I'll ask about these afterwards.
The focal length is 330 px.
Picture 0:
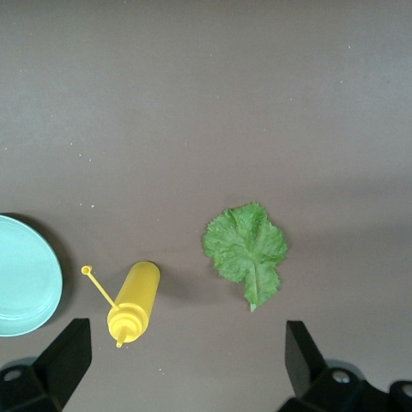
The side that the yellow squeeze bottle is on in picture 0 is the left.
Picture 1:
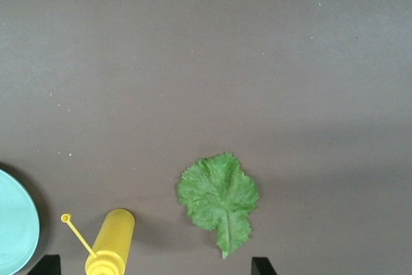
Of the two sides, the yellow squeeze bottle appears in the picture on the left.
